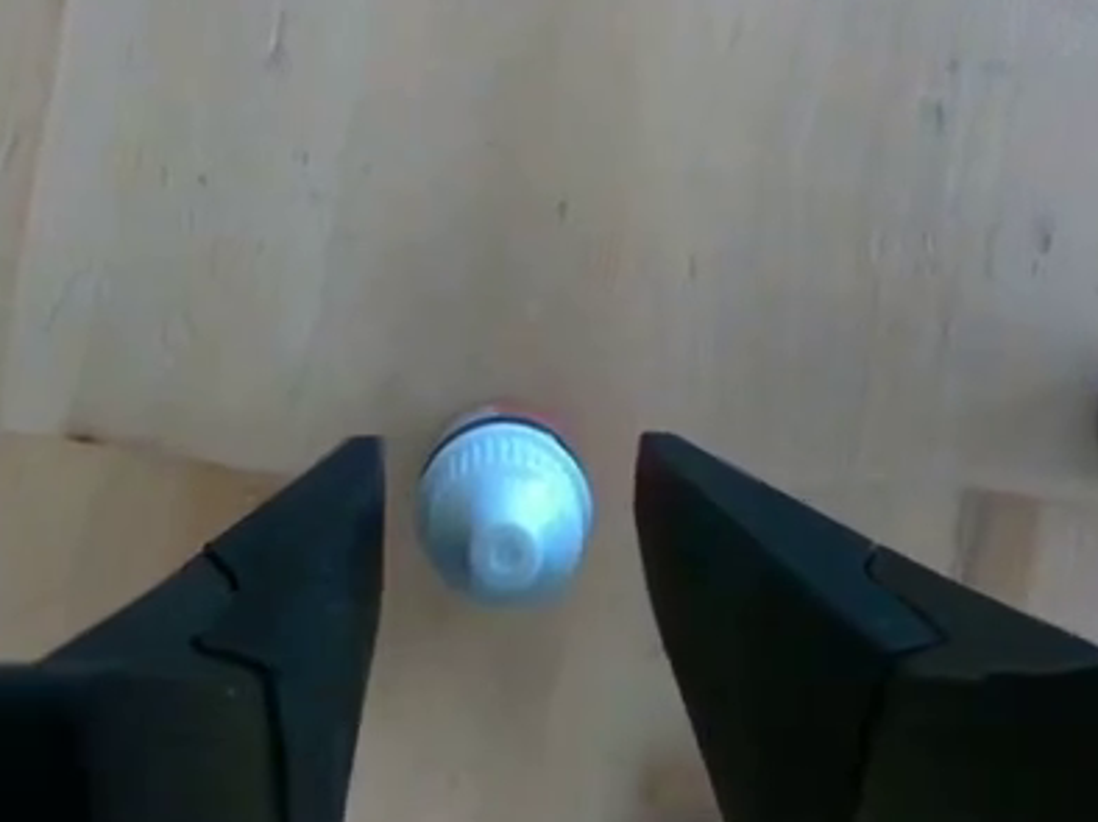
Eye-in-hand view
The depth of the small dropper bottle at pixel 505,505 is 97mm.
A grasp on the small dropper bottle at pixel 505,505 requires a jaw opening of about 20mm.
